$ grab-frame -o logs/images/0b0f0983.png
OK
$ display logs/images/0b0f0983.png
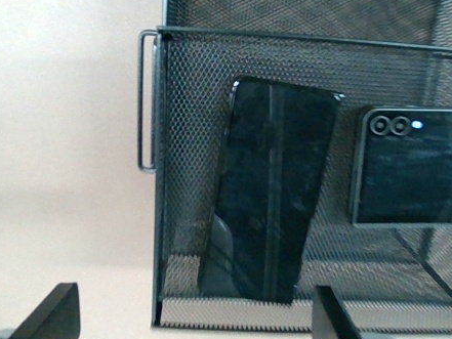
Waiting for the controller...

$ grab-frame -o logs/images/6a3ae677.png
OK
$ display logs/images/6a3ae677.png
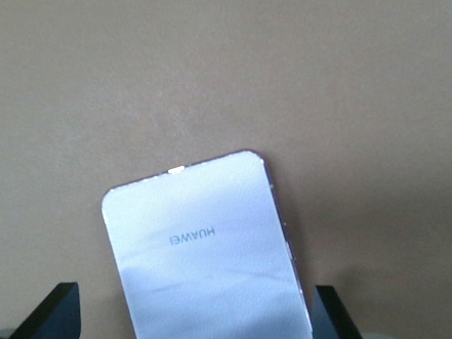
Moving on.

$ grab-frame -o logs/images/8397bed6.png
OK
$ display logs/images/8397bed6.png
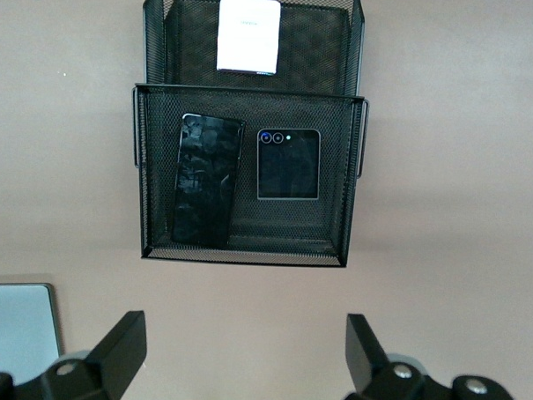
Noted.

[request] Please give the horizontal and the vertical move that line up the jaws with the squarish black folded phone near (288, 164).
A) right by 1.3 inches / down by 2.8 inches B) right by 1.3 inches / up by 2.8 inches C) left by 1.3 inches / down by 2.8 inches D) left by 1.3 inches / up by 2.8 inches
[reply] B)
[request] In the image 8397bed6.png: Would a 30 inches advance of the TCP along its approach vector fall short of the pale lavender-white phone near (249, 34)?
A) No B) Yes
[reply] A)
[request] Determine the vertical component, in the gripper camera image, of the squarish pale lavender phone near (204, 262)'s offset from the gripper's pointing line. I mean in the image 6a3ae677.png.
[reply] up by 0.4 inches
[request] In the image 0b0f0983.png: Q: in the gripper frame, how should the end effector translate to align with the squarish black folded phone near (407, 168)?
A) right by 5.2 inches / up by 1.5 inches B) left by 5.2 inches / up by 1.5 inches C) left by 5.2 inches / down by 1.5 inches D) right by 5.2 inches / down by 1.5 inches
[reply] A)
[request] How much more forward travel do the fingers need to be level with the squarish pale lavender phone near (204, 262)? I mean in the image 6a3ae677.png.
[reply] 0.3 inches
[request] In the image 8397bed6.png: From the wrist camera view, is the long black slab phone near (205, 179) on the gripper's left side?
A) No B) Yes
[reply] B)
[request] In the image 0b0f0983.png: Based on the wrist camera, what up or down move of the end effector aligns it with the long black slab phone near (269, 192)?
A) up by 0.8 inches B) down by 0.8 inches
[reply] A)
